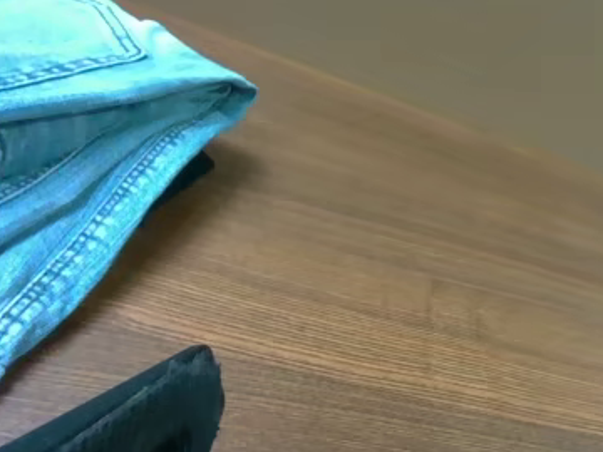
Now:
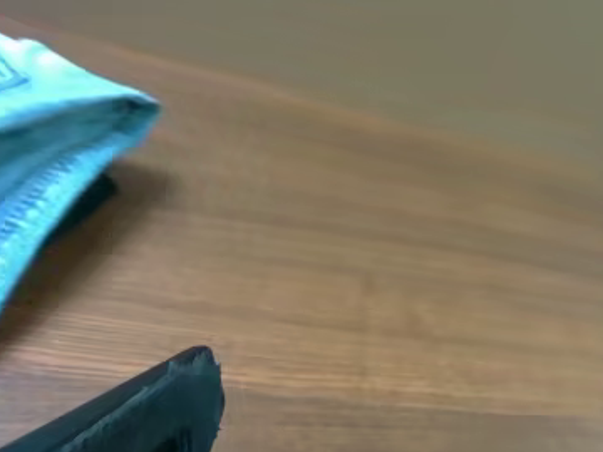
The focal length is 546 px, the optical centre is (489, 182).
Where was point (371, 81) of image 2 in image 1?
[448, 84]
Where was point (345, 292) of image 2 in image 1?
[413, 287]
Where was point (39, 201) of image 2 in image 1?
[148, 170]
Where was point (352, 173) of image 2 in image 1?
[424, 172]
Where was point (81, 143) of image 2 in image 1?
[187, 119]
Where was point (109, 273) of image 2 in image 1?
[200, 244]
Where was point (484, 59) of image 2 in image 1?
[562, 71]
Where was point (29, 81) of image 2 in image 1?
[149, 57]
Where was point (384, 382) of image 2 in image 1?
[446, 381]
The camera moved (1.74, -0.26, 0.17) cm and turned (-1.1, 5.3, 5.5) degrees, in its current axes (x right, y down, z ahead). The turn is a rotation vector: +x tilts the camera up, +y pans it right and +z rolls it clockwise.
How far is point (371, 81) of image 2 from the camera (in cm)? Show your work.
Same point in image 1: (448, 84)
Lens distortion: small
Without the rotation = (448, 84) rotated by (1.1, -5.3, -5.5) degrees = (387, 79)
Shift in x = 387 - 371 = 16 px
Pixels from centre = 387 - 489 = -102 px
Depth = (focal length * move right - pixels from centre * move ahead) / shift = (546 * 1.74 - (-102) * 0.17) / 16 = (950.04 - (-17.34)) / 16 = 967.38 / 16 = 60.5 cm
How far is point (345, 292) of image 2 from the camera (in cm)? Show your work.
Same point in image 1: (413, 287)
Lens distortion: small
Without the rotation = (413, 287) rotated by (1.1, -5.3, -5.5) degrees = (371, 287)
Shift in x = 371 - 345 = 26 px
Pixels from centre = 371 - 489 = -118 px
Depth = (focal length * move right - pixels from centre * move ahead) / shift = (546 * 1.74 - (-118) * 0.17) / 26 = (950.04 - (-20.06)) / 26 = 970.1 / 26 = 37.3 cm
